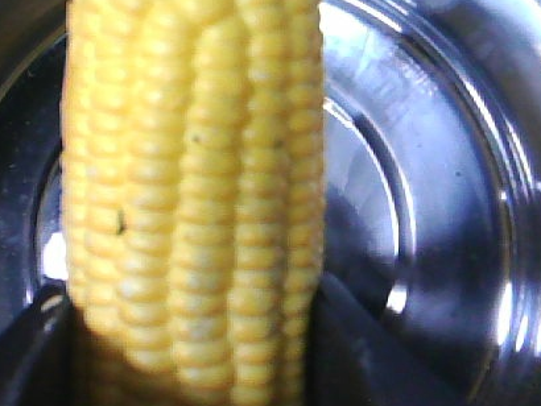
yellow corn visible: yes
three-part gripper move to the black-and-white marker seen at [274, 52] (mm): black-and-white marker not visible
